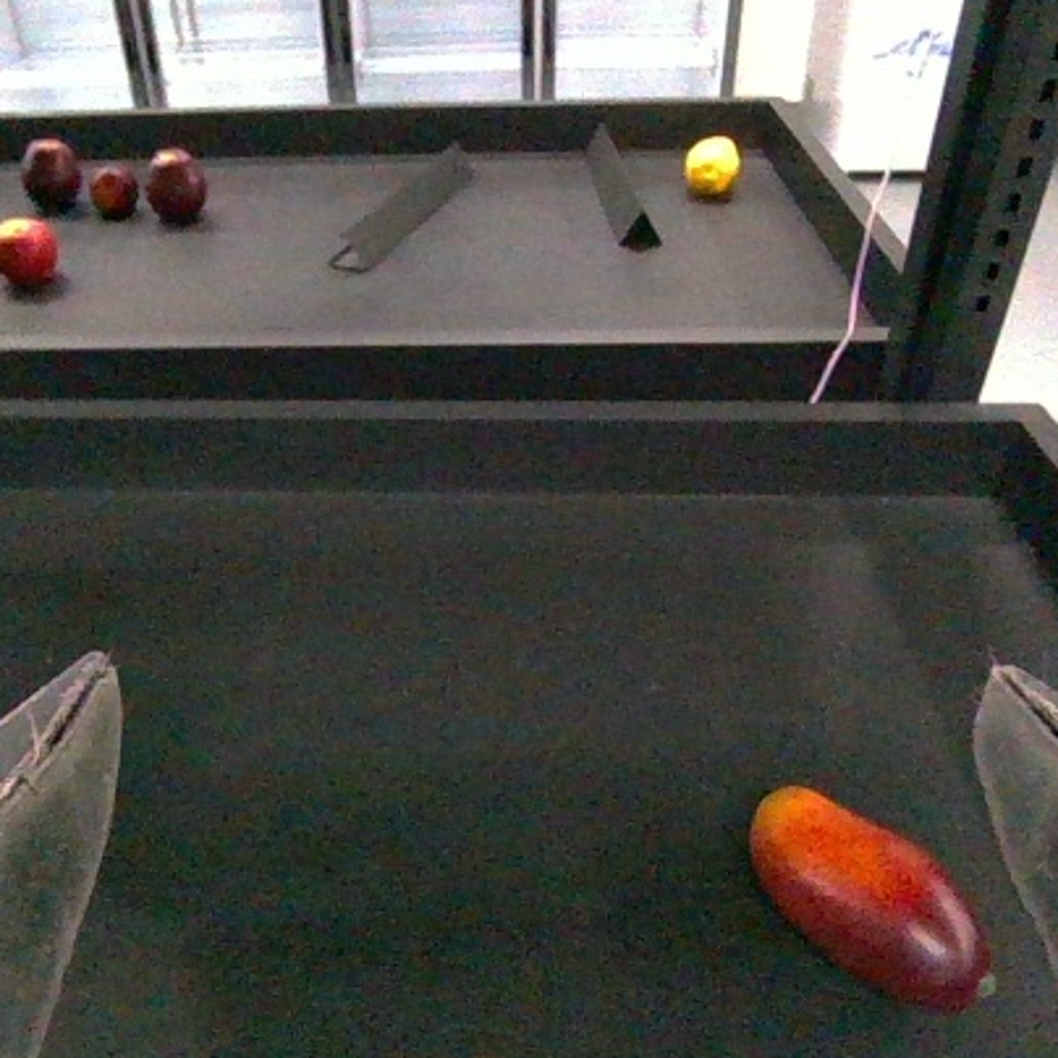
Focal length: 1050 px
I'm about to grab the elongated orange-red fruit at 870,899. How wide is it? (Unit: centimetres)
6.8 cm, roughly.
